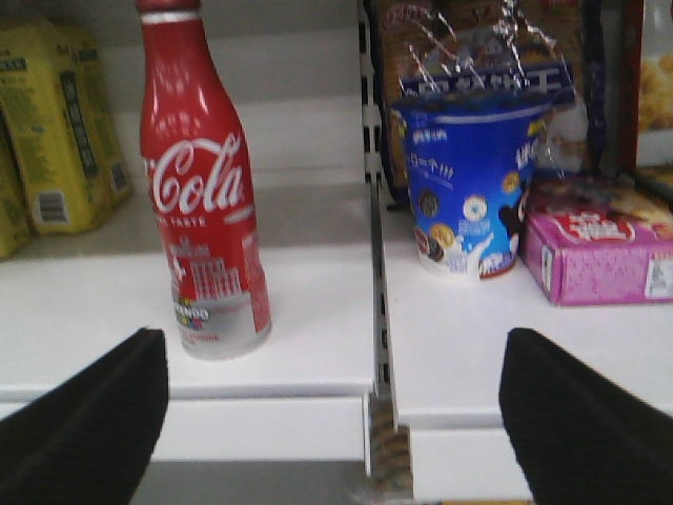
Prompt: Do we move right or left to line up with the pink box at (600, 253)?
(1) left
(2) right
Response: (2) right

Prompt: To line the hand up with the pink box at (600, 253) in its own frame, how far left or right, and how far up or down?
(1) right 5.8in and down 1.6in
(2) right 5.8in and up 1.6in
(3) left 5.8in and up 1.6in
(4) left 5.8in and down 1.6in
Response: (1) right 5.8in and down 1.6in

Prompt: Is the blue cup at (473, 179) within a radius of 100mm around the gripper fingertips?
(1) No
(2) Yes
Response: (1) No

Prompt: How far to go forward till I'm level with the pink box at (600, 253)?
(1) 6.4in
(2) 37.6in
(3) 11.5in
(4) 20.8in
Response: (1) 6.4in

